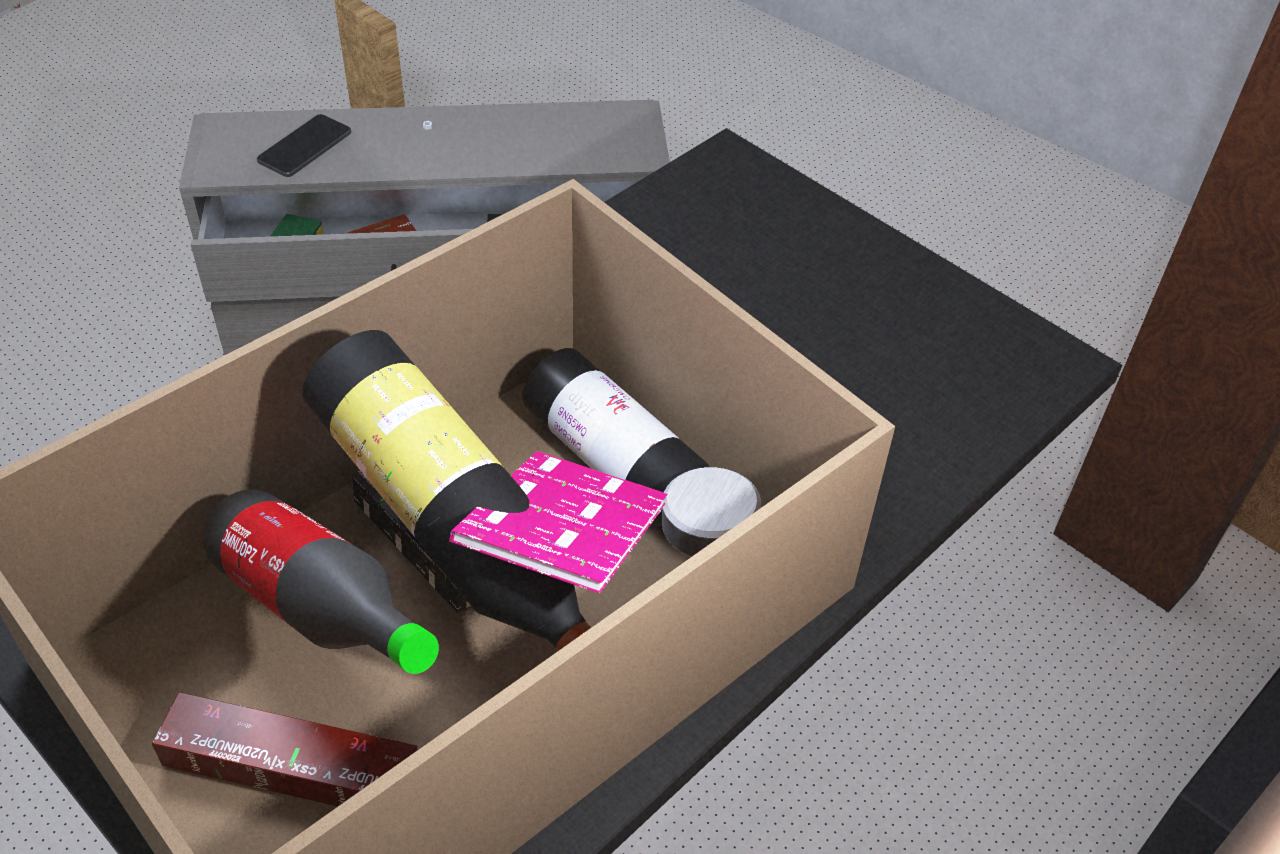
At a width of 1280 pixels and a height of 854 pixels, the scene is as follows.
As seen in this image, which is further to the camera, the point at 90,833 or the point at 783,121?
the point at 783,121

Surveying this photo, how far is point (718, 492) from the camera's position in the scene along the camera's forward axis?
116.9 centimetres

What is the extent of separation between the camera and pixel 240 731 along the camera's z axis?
3.530 feet

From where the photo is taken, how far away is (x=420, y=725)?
1126 millimetres

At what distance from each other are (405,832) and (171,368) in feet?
6.468

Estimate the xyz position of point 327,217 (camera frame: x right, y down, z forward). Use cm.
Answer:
(-49.6, -33.3, 215.9)

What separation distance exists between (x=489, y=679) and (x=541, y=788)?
15.6 cm

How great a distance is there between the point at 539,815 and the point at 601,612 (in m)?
0.211

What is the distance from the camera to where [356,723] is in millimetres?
1125

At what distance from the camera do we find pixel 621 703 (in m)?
1.029

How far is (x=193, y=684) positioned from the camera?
114.5 centimetres

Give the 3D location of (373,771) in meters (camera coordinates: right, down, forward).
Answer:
(-0.207, 0.268, 1.057)

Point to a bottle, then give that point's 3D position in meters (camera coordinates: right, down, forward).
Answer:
(312, 578), at (-0.237, 0.110, 0.985)

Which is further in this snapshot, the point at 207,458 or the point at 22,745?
the point at 22,745

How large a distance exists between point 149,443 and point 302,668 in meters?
0.230

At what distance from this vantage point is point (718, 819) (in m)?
2.087

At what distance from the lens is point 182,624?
3.883 ft

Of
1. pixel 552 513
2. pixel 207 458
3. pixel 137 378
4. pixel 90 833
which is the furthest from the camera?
pixel 137 378
